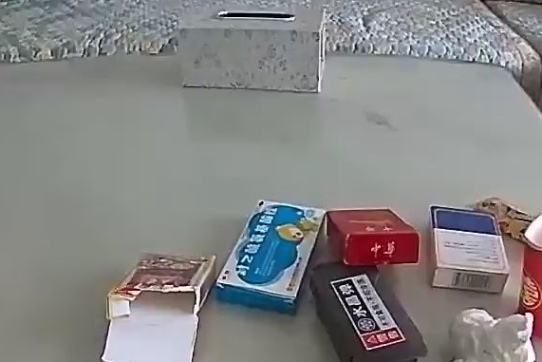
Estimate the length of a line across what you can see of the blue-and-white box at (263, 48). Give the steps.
Physical span: about 18.7 cm
Edge pixels: (177, 48), (322, 48)
Apparent span = 322 - 177 = 145 px
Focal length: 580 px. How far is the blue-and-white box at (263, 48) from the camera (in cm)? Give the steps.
Distance = focal length * physical span / apparent span = 580 * 18.7 / 145 = 74.8 cm
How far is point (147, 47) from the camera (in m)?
1.102
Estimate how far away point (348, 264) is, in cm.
42.4
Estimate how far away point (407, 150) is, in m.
0.615
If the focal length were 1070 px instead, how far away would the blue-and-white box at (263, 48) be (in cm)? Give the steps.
Distance = focal length * physical span / apparent span = 1070 * 18.7 / 145 = 138.0 cm
